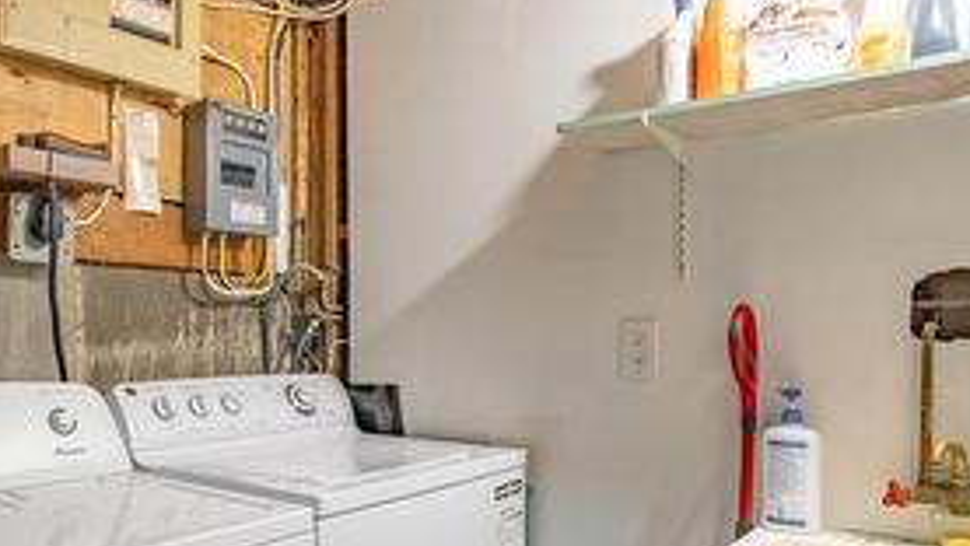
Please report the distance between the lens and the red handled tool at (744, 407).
About 148.2 cm
